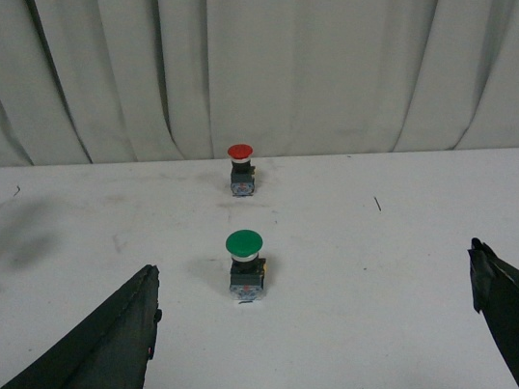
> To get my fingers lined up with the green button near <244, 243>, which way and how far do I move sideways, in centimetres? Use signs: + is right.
-3.4
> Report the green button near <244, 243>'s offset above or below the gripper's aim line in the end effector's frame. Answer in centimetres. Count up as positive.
-18.2
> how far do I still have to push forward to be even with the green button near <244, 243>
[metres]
0.231
